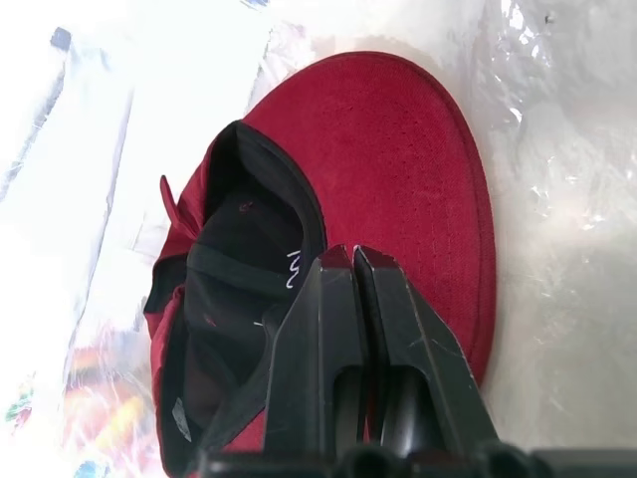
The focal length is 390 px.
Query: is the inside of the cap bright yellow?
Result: no, it's black
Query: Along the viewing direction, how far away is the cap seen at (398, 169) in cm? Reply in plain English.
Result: The depth is 13.2cm.
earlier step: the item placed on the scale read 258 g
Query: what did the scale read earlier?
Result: 258 g
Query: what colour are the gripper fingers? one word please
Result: black
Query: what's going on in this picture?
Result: a dark gripper is reaching over a red cap with a black inside, lying among clear plastic packaging on a pale surface.
